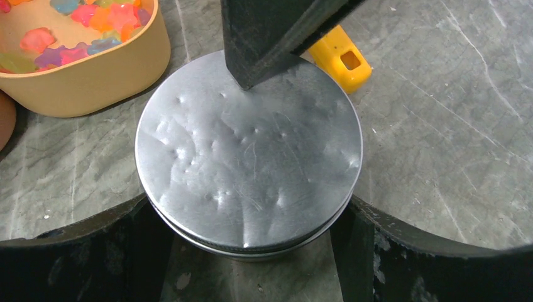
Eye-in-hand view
Along the camera's viewing axis, the round metal lid at (249, 154) is 9.3 centimetres out.
